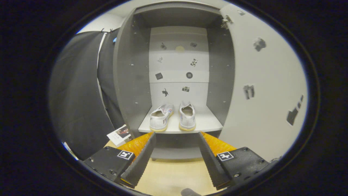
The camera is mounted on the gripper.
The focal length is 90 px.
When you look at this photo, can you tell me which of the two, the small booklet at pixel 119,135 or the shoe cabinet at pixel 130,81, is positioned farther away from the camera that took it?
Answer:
The small booklet.
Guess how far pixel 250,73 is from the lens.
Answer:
0.16 meters.
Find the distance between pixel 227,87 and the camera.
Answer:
0.29 meters.
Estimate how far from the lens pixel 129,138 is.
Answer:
0.50 meters.
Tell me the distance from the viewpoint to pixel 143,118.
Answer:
0.38 meters.
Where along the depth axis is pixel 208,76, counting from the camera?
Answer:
0.49 meters.
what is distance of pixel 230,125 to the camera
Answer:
0.26 meters.
